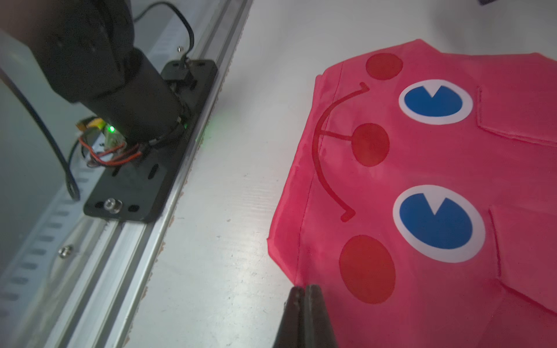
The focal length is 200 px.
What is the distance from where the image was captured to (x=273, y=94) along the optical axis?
8.88 inches

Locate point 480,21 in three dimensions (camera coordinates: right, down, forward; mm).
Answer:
(235, -176, 233)

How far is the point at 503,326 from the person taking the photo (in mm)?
104

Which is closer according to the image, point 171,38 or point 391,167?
point 391,167

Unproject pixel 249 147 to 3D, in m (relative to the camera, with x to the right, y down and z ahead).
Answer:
(-0.035, -0.029, 0.199)

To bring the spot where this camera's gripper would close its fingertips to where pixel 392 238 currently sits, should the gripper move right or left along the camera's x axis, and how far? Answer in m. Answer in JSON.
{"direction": "right", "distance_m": 0.066}

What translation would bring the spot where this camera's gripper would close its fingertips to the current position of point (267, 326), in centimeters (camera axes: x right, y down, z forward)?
(-1.7, 4.4, 4.0)

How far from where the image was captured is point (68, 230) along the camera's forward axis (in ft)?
0.593

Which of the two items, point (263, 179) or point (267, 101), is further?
point (267, 101)

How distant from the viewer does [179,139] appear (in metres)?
0.203

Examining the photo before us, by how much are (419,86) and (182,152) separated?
231mm

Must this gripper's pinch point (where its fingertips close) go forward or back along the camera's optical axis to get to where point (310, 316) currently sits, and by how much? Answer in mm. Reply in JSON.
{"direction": "back", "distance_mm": 21}

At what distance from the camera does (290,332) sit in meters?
0.066

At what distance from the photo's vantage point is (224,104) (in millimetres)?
228

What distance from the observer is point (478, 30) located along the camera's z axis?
0.743 ft

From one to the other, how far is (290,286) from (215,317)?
0.058 meters

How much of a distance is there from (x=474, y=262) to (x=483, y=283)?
0.034ft

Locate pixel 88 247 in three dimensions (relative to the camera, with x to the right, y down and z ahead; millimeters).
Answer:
(-174, 57, 173)

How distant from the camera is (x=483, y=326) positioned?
0.104 m

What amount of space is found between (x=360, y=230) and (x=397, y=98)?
0.115 metres

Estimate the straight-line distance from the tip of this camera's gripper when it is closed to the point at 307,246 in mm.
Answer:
40

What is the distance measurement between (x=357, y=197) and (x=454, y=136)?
8.6 centimetres

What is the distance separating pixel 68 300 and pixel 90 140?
135mm

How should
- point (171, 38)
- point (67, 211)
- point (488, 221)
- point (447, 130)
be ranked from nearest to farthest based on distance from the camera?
point (488, 221) < point (447, 130) < point (67, 211) < point (171, 38)

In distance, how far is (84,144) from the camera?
177 mm

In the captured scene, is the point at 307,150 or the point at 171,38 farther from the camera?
the point at 171,38

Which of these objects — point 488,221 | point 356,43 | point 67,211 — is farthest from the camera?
point 356,43
